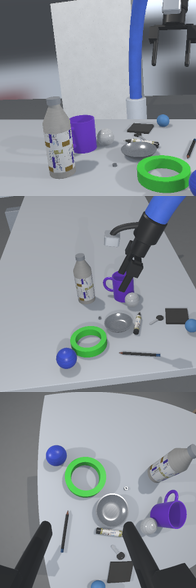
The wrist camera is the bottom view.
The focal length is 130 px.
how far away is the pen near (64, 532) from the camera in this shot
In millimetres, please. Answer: 297 mm
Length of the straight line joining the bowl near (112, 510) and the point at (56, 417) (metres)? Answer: 0.352 m
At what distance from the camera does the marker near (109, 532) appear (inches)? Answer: 12.0 in
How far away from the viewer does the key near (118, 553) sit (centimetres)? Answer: 31.1 cm
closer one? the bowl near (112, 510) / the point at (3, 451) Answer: the bowl near (112, 510)
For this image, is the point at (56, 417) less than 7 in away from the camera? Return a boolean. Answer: false
